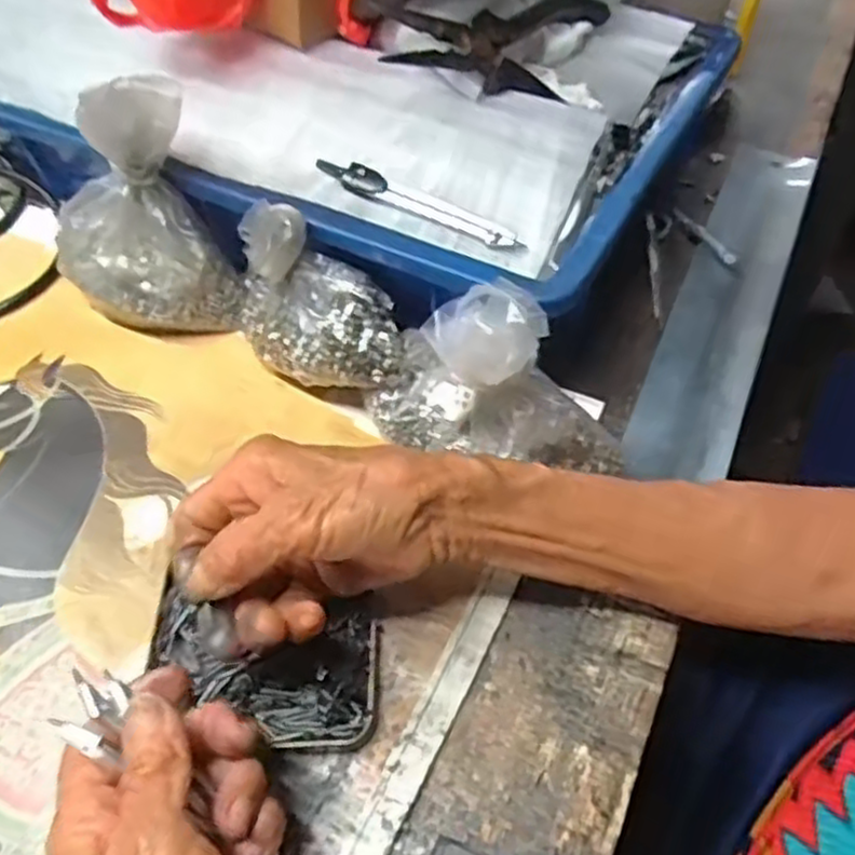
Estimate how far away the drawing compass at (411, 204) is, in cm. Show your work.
Edge pixels: (316, 160), (517, 249)
Real size ~ 10.9 cm
Apparent size = sqrt((517 - 316)**2 + (249 - 160)**2) = 220 px
Focal length ~ 770 px
Depth = focal length * real size / apparent size = 770 * 10.9 / 220 = 38.1 cm
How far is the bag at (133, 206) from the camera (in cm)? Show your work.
Edge pixels: (118, 77), (201, 333)
Real size ~ 14.4 cm
Apparent size = sqrt((201 - 118)**2 + (333 - 77)**2) = 269 px
Depth = focal length * real size / apparent size = 770 * 14.4 / 269 = 41.2 cm
